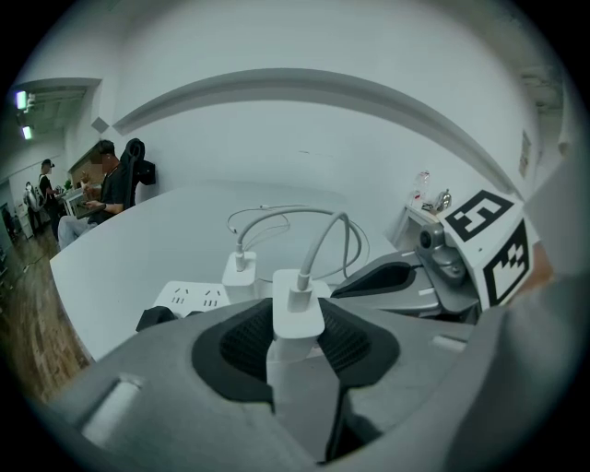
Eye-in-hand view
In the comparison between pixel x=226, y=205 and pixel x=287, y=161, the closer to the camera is pixel x=226, y=205.
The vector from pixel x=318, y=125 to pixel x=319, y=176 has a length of 353 millimeters.
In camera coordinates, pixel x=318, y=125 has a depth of 792 millimeters.
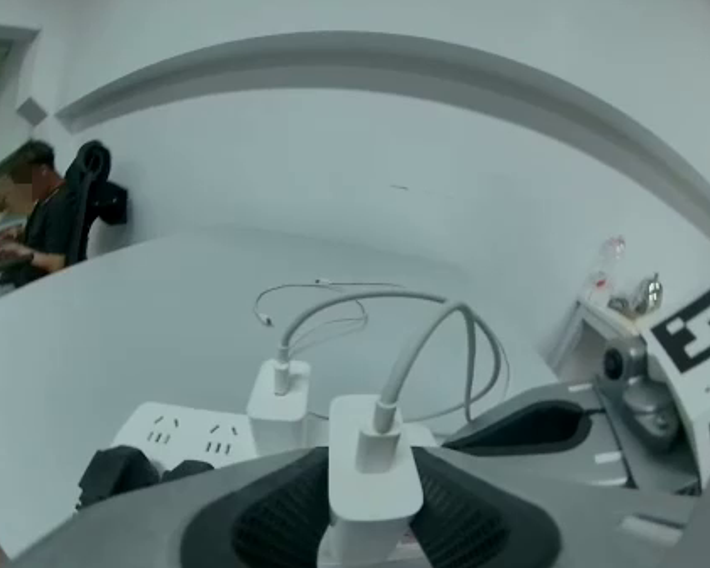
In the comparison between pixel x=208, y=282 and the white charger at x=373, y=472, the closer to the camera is the white charger at x=373, y=472.
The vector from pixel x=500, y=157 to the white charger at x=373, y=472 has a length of 1095 millimeters.
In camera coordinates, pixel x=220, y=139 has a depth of 1075 millimeters.
